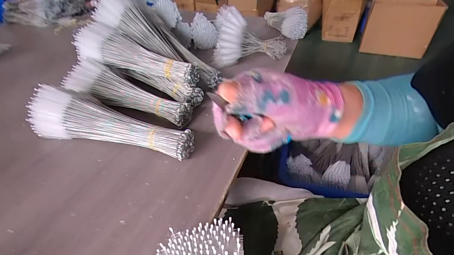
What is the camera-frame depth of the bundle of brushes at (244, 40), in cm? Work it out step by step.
Edge pixels: (214, 49), (286, 49)
Real span parallel to the image plane ~ 20.5 cm
Apparent span = 286 - 214 = 72 px
Focal length ~ 250 px
Depth = focal length * real span / apparent span = 250 * 20.5 / 72 = 71.2 cm
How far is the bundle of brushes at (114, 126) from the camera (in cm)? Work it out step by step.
Edge pixels: (26, 107), (193, 143)
Real span parallel to the image plane ~ 31.1 cm
Apparent span = sqrt((193 - 26)**2 + (143 - 107)**2) = 171 px
Depth = focal length * real span / apparent span = 250 * 31.1 / 171 = 45.5 cm
